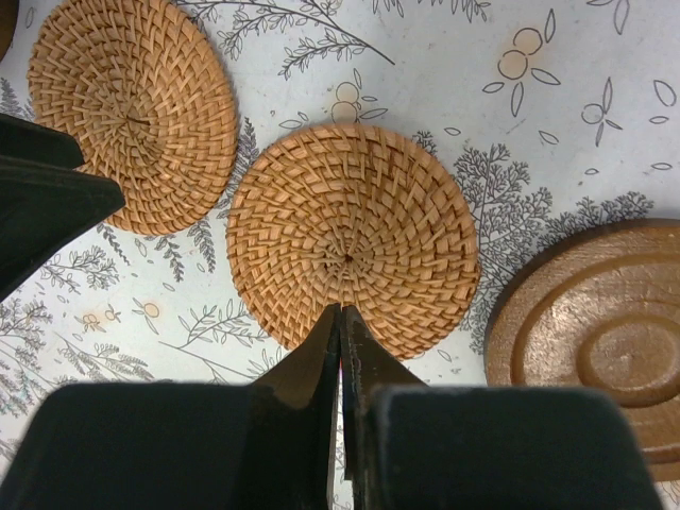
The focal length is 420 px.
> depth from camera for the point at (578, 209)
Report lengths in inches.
5.9in
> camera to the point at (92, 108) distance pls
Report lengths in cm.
17.5cm
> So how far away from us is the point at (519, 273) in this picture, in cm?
16.0cm
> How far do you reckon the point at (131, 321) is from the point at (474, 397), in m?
0.223m
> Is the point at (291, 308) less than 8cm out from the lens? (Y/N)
N
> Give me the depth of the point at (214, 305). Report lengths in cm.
20.2cm
